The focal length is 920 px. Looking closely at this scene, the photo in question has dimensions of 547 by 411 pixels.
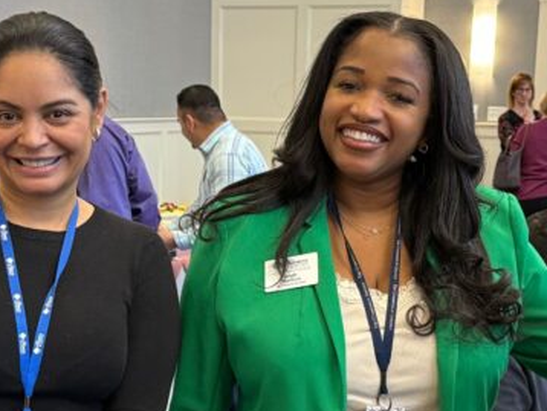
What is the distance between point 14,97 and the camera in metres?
1.30

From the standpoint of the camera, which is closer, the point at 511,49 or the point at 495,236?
the point at 495,236

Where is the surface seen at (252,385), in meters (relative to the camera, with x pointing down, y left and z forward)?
(0.26, 0.03, 1.32)

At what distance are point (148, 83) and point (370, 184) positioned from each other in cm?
806

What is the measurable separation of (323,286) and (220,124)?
393 centimetres

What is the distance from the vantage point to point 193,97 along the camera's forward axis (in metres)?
5.16

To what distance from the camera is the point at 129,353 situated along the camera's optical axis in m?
1.32

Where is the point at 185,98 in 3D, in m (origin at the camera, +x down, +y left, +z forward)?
(-0.58, 0.49, 5.16)

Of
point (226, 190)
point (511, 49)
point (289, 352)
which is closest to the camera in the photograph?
point (289, 352)

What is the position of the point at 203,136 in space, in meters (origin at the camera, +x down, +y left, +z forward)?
(-0.38, 0.39, 5.26)

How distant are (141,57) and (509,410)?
24.4 feet

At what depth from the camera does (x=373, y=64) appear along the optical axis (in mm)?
1390

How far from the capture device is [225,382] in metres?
1.40

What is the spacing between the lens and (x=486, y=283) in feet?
4.57

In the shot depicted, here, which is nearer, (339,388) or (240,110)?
(339,388)

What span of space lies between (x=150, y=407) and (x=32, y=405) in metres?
0.17

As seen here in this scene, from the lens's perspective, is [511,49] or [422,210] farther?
[511,49]

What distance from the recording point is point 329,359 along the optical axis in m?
1.30

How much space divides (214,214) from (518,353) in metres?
0.58

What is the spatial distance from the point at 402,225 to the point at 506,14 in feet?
29.5

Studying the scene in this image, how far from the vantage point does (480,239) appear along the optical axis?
1.45m

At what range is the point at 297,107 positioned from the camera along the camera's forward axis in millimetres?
1481

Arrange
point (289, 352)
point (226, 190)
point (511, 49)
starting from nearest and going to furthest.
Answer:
point (289, 352) → point (226, 190) → point (511, 49)
